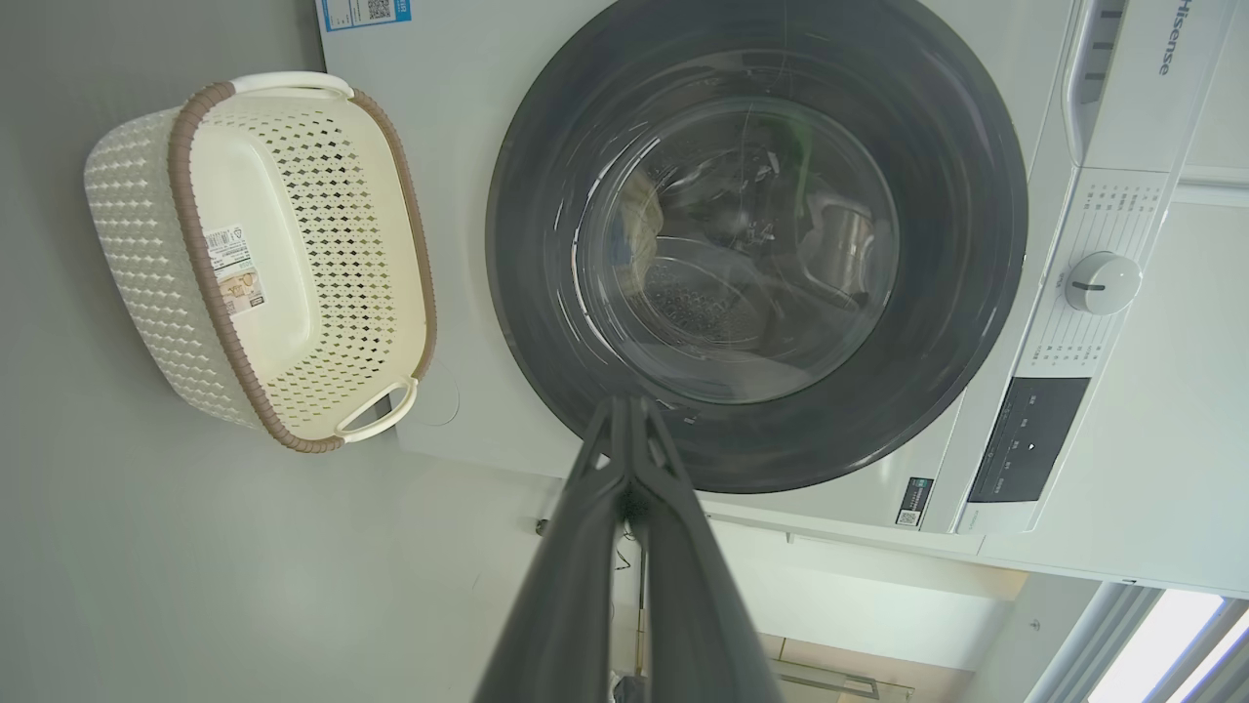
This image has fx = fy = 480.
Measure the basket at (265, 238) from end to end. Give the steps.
Actual span ≈ 28.3 cm
Opposite edges: (214, 85), (335, 447)
Apparent span = √((335 - 214)² + (447 - 85)²) = 382 px
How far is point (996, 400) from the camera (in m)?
0.469
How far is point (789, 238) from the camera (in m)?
0.471
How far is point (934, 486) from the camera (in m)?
0.506
